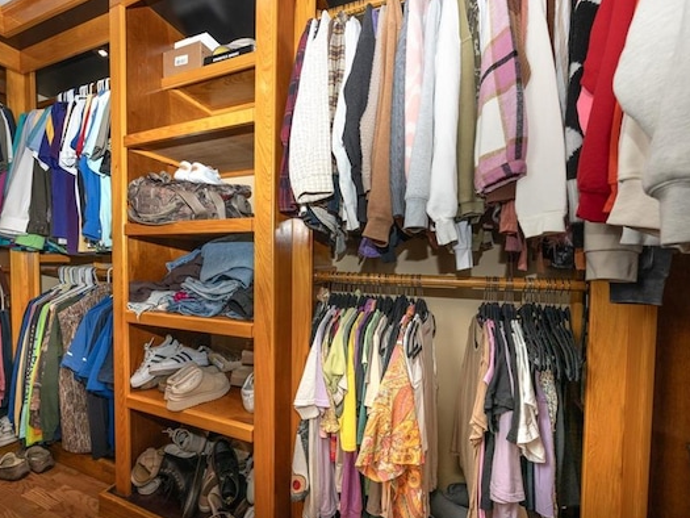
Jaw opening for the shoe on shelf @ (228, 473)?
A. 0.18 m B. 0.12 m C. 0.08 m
C
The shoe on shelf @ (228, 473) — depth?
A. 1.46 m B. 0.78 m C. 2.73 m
A
